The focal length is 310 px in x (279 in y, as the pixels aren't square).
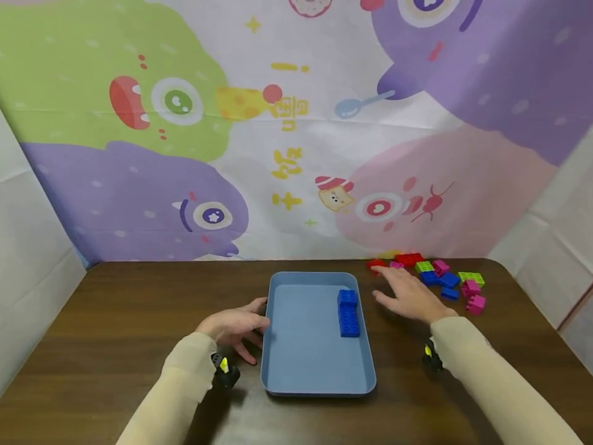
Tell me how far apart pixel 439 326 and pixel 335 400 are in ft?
0.717

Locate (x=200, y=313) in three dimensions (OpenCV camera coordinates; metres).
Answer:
(-0.194, 0.205, 0.628)

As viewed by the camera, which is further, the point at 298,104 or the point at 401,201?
the point at 401,201

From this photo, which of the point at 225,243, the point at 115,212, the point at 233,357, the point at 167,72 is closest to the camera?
the point at 167,72

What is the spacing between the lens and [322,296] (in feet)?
2.154

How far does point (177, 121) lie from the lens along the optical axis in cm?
51.0

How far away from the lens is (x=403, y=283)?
22.85 inches

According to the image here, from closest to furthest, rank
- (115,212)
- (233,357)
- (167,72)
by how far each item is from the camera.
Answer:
(167,72)
(233,357)
(115,212)

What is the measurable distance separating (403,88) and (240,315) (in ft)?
1.534

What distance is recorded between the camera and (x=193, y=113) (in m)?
0.503

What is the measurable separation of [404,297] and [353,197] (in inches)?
8.77

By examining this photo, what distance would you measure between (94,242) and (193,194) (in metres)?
0.291

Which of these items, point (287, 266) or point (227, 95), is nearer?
point (227, 95)

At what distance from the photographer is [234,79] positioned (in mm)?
448

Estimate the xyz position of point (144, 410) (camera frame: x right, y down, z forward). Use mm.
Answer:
(-181, 248, 368)

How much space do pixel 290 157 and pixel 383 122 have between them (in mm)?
164

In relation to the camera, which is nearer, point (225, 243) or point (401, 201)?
point (401, 201)

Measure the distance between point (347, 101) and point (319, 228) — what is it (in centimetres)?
28.7

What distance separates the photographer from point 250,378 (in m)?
0.534

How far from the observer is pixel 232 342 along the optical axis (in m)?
0.539

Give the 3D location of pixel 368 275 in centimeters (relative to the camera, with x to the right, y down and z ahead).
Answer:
(17.9, 14.6, 77.1)

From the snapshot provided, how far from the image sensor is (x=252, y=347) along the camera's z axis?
0.561 m

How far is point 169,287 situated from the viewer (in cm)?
67.9
